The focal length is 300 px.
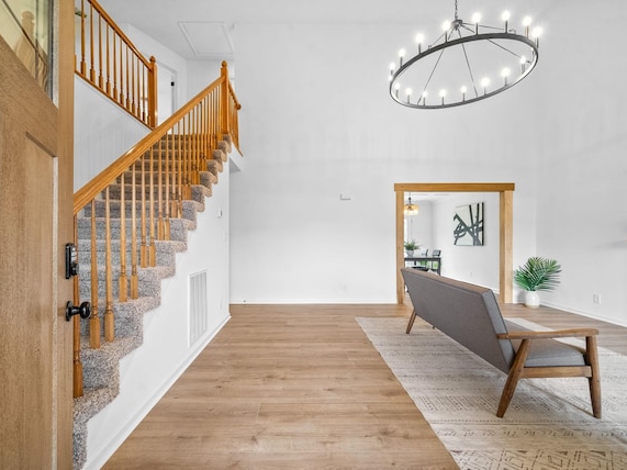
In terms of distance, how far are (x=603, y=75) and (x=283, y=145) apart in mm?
4653

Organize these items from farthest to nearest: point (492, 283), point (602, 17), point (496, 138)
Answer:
point (492, 283) > point (496, 138) > point (602, 17)

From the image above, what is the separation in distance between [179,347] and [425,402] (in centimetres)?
196

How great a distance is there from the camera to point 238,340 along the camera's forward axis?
3.33m

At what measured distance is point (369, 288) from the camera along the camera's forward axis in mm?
5317

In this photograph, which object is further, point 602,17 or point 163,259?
point 602,17

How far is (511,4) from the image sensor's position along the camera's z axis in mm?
4977

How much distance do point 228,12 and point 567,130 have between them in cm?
578

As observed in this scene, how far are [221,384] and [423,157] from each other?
4.81 metres

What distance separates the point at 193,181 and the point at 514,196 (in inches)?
212

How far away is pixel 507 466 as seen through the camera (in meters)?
1.61

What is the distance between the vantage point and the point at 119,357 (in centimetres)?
164

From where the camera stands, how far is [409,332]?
3.63 m

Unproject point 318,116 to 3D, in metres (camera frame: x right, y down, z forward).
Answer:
(0.09, -2.10, 5.39)

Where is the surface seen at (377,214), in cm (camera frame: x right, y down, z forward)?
(111, -36, 537)

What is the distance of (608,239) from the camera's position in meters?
4.27

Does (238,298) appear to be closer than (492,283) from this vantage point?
Yes

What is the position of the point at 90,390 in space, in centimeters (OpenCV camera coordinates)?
(-117, 81, 154)

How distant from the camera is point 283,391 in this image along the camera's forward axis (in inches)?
89.2

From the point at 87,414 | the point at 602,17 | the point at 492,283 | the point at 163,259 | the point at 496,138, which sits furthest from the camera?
the point at 492,283

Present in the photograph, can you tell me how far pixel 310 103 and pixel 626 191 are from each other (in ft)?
15.3

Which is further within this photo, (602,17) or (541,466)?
(602,17)

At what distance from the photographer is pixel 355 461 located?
5.27ft
